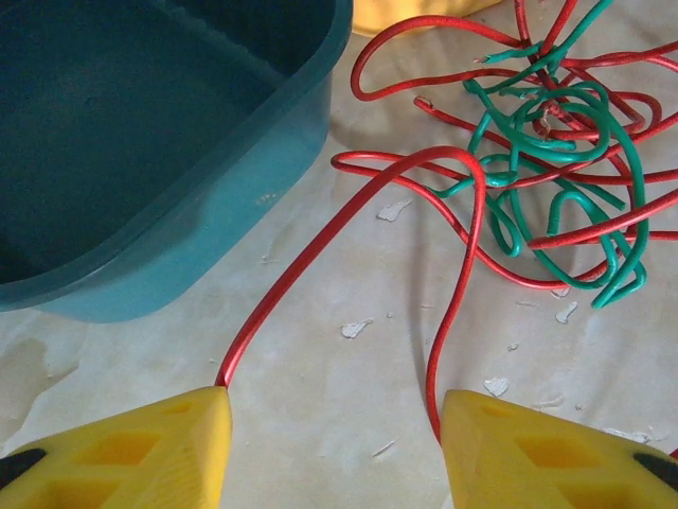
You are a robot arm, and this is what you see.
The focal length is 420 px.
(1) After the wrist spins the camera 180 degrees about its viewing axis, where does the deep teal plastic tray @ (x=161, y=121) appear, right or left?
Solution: right
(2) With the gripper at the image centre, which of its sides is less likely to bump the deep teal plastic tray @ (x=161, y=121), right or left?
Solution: right
